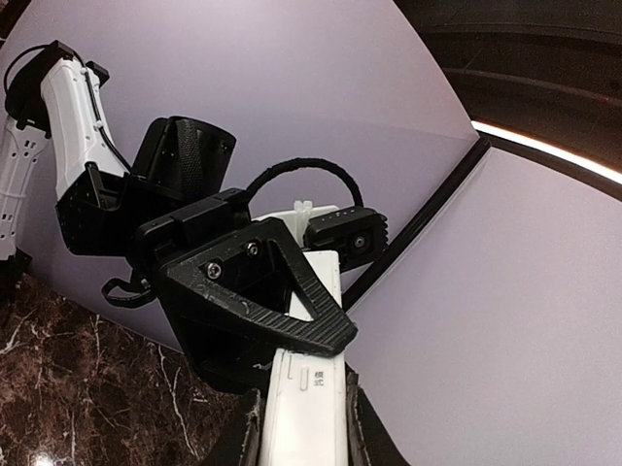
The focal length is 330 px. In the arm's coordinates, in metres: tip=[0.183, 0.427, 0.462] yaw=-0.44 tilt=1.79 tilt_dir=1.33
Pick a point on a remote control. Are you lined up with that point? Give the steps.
Remote control: pixel (308, 383)
Where the gripper would land, going straight down: (303, 402)
Gap right in the picture ≈ -0.002 m
Gap up in the picture ≈ 0.004 m
Picture right, in the arm's axes = (cos(yaw), sin(yaw)) = (cos(-0.44), sin(-0.44)) = (0.905, -0.426)
Picture up, in the arm's axes = (-sin(yaw), cos(yaw)) = (0.426, 0.905)
Move = gap right × picture right + gap up × picture up = -0.002 × (0.905, -0.426) + 0.004 × (0.426, 0.905) = (0.000, 0.004) m
New position = tip + move = (0.183, 0.427) + (0.000, 0.004) = (0.183, 0.431) m
Length of the move = √(0.000² + 0.004²) = 0.004 m
Lined up (within 0.02 m)? 0.004 < 0.02, so yes
